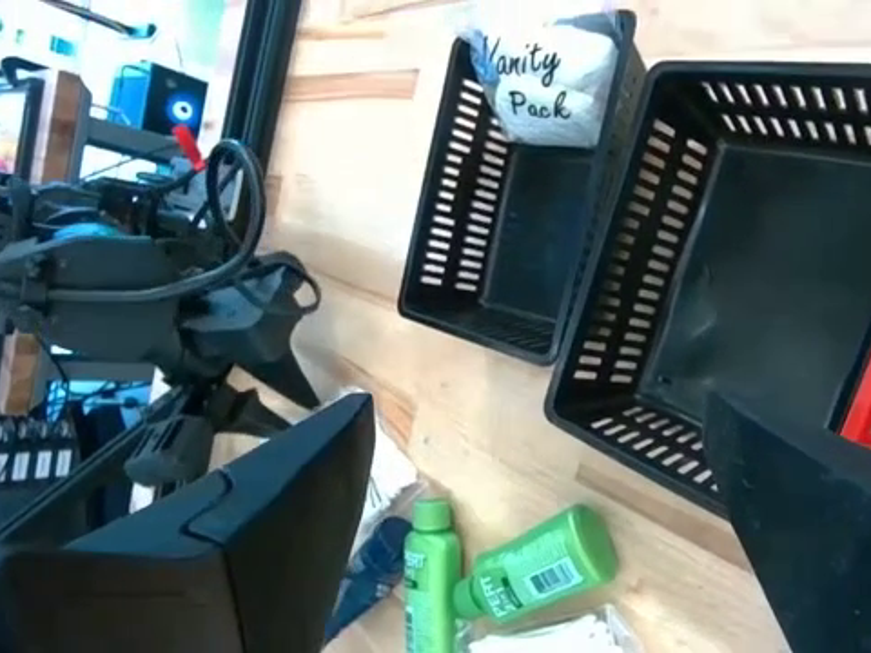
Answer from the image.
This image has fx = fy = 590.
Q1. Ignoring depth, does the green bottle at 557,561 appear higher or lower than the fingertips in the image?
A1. lower

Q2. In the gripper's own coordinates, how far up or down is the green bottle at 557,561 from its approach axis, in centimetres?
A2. down: 14.8 centimeters

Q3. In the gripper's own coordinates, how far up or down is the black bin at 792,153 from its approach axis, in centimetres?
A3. up: 3.6 centimeters

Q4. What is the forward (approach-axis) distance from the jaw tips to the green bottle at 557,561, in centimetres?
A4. approximately 12.7 centimeters

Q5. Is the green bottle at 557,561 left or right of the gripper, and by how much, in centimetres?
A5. right: 1.8 centimeters

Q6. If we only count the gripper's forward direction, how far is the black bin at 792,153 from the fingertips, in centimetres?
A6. approximately 16.0 centimeters

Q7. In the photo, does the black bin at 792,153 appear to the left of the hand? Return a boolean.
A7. false

